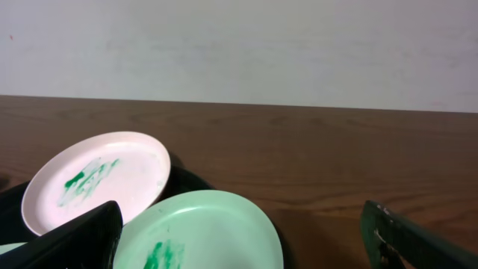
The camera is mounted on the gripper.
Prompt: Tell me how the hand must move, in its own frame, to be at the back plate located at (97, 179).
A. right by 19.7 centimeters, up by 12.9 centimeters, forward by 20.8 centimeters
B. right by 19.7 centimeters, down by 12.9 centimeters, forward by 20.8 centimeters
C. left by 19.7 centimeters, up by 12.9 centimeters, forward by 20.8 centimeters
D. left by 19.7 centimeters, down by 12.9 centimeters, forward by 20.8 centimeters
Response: D

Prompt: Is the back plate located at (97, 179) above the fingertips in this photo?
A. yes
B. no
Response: A

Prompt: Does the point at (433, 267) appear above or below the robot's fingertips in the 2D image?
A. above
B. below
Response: B

